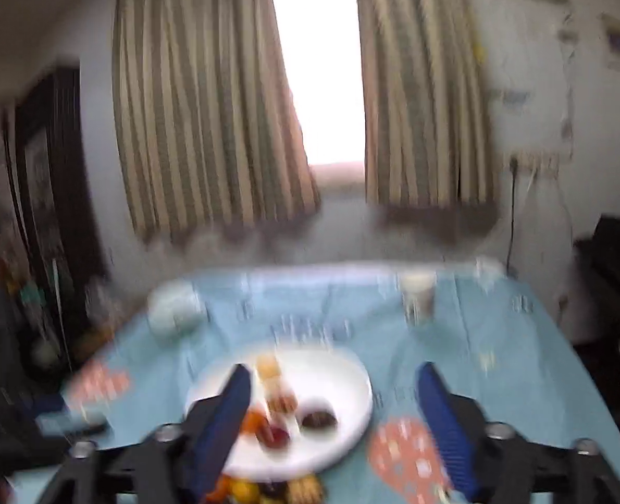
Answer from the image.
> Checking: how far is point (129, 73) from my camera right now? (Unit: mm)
1083 mm
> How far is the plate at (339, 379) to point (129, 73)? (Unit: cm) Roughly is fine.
144 cm
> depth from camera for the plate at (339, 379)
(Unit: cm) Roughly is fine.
43 cm
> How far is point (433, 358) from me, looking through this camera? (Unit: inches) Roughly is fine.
18 in
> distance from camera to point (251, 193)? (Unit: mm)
1108 mm
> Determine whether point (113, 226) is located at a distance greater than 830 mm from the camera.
Yes
